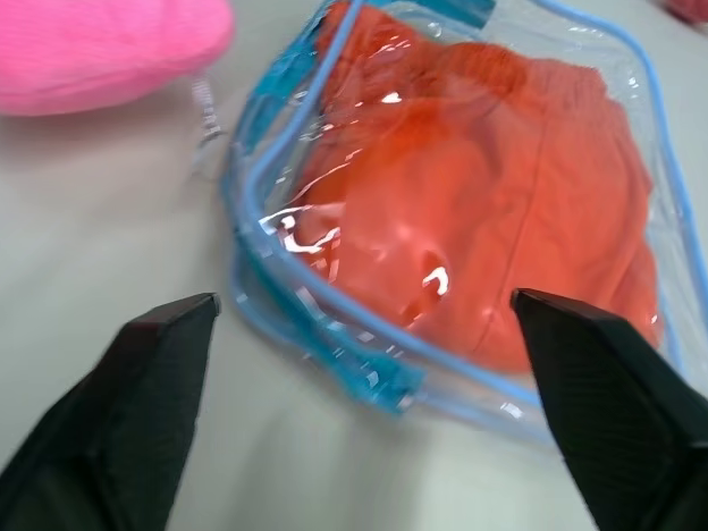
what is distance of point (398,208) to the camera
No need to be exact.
Looks like 141 mm.

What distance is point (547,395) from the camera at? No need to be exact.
Maybe 88 mm.

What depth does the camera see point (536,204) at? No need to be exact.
Approximately 158 mm.

